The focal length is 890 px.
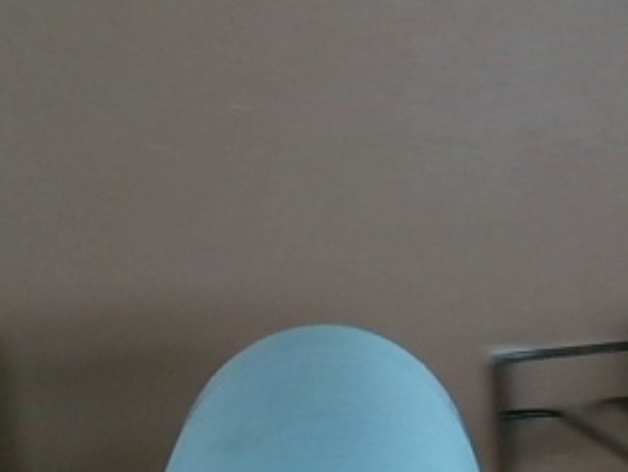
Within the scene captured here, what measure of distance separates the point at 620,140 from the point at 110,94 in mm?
228

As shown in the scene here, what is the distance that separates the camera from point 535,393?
1.313ft

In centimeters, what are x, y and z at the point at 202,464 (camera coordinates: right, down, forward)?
(-1.7, 3.5, 13.7)

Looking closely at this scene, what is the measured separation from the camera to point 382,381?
0.165m

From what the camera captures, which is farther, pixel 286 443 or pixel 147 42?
pixel 147 42

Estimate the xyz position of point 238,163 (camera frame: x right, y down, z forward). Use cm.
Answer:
(-3.2, -3.2, 39.1)

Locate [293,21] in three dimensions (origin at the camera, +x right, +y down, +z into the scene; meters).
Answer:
(-0.008, -0.094, 0.388)

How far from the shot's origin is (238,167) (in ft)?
1.282

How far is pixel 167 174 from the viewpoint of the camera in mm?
389

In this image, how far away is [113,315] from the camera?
1.284 ft

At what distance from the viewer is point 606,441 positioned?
401 mm

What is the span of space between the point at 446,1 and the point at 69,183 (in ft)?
0.600

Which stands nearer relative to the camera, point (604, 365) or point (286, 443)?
point (286, 443)

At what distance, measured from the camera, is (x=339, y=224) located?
1.293 ft

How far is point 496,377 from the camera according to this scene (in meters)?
0.400

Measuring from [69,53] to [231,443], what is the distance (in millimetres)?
282

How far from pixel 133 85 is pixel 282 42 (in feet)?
0.218

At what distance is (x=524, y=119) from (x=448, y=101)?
0.036m

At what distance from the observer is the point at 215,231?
0.392 meters

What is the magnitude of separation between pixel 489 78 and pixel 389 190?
0.068 metres
